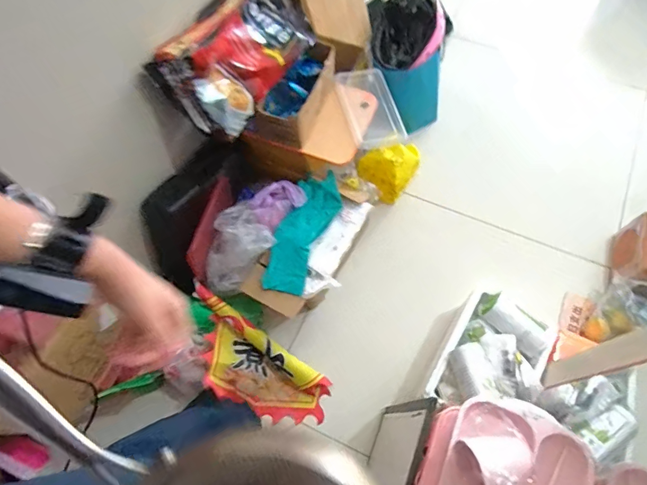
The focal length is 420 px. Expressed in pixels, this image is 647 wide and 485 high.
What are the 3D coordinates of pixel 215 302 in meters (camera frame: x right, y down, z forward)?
(-0.288, 0.159, 1.127)

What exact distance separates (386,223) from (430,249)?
17.4cm

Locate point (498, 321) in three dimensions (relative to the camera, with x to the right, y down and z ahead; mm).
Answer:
(421, 190, 1004)

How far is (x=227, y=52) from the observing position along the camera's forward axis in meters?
0.958

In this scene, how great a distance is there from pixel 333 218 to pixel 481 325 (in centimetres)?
46.3

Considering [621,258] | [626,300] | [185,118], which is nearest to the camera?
[185,118]

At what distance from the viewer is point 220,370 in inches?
43.81

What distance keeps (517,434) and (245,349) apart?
2.377ft

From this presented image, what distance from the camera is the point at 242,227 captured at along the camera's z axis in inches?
42.97

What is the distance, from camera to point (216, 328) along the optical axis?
3.705ft

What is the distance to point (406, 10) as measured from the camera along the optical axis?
49.97 inches

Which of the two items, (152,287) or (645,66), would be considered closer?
(152,287)

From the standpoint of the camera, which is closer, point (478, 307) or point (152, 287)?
point (152, 287)

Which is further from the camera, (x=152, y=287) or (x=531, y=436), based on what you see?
(x=531, y=436)

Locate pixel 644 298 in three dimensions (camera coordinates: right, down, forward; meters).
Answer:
(0.816, 0.142, 1.057)

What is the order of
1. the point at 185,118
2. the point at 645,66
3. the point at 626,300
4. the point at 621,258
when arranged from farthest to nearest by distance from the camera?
the point at 645,66 → the point at 621,258 → the point at 626,300 → the point at 185,118

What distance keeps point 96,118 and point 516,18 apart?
1935 mm

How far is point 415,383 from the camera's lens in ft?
3.918

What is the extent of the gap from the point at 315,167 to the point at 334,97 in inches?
7.87

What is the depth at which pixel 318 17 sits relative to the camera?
58.65 inches

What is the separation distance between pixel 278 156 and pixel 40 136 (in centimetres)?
57.3

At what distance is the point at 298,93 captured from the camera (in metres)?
1.124

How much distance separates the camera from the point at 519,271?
1.301m
